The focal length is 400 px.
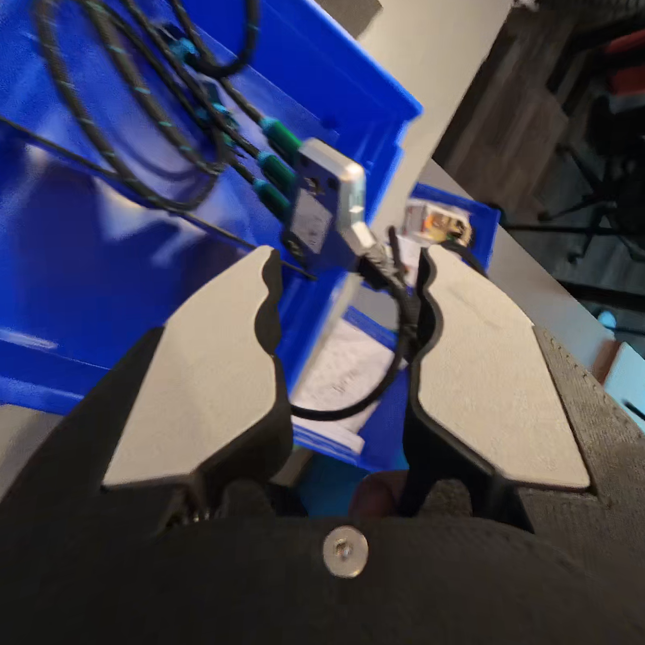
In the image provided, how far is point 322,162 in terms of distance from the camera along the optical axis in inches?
7.93

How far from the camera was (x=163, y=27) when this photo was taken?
255mm

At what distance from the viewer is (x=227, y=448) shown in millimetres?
71

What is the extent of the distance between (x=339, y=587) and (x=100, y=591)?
0.091 feet

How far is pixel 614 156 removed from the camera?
6.499 ft

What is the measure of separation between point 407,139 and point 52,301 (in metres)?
0.331

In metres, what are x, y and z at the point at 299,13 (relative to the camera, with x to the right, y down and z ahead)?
(-0.014, -0.190, 0.222)

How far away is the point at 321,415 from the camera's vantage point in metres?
0.294

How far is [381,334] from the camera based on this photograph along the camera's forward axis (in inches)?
27.71

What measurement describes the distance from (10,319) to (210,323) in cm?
26.7

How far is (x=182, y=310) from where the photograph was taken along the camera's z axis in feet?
0.330

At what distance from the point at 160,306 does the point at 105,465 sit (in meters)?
0.275

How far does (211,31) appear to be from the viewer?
0.272 m

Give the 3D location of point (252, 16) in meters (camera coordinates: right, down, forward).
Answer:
(-0.030, -0.133, 0.159)

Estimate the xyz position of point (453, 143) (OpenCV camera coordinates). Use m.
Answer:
(0.591, -0.813, 1.654)

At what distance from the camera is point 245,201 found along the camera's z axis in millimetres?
329
